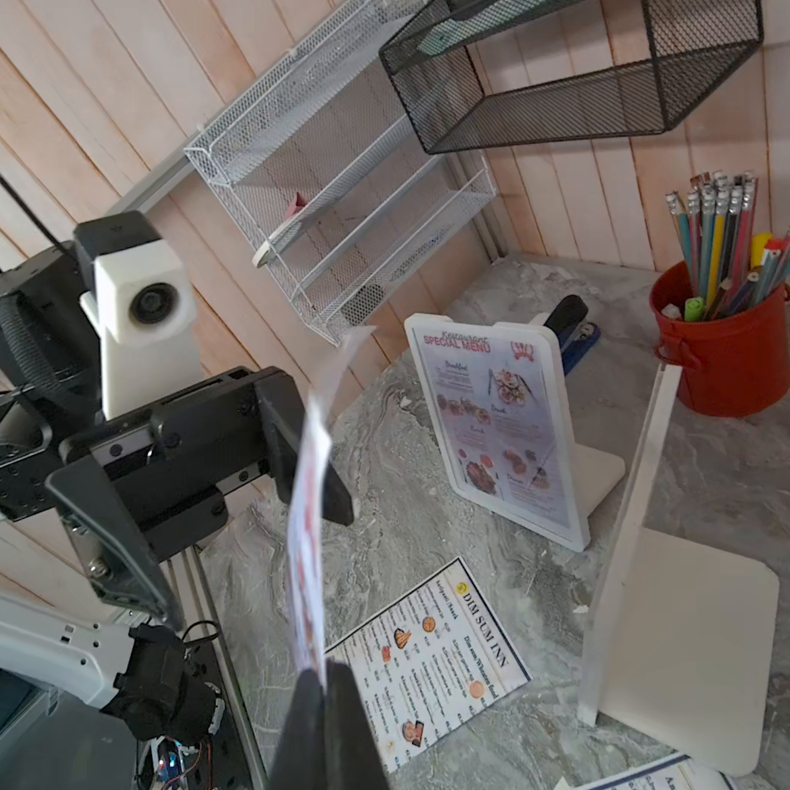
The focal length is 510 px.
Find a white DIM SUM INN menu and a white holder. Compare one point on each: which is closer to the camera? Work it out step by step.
White DIM SUM INN menu: pixel (430, 657), depth: about 50.7 cm
White holder: pixel (683, 610), depth: about 40.9 cm
Compare the depths: 40.9 < 50.7
Answer: white holder
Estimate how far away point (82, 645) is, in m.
0.49
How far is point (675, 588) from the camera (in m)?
0.42
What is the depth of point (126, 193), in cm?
67.1
